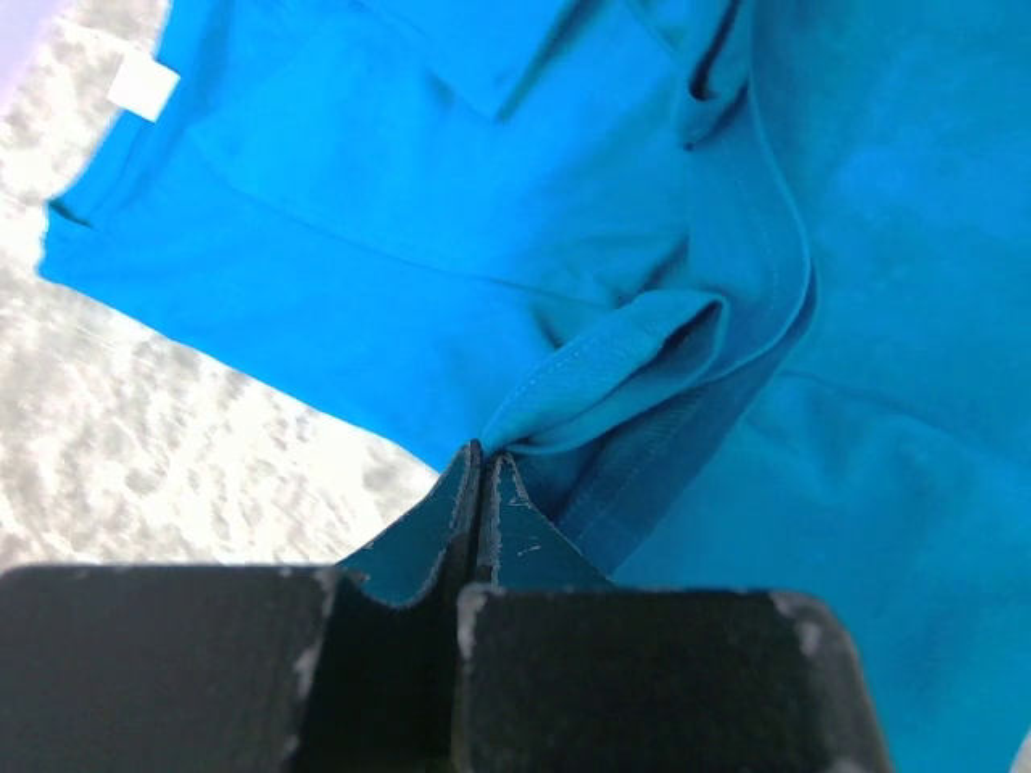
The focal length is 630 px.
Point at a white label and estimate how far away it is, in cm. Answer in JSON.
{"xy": [140, 89], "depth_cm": 29.9}
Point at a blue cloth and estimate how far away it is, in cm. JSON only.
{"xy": [506, 226], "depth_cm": 23.7}
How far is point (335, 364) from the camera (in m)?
0.25
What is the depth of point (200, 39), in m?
0.30
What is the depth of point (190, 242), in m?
0.28
